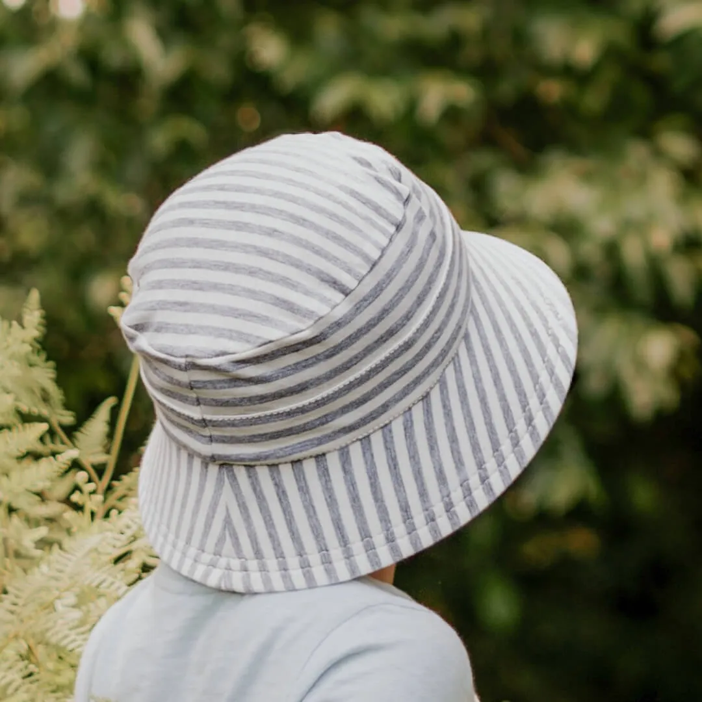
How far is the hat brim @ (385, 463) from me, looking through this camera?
About 69.4 cm
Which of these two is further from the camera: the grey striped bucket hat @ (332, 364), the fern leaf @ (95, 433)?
The fern leaf
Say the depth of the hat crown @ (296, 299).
About 66.5 cm
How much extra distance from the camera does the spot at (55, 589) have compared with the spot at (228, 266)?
About 15.8 cm
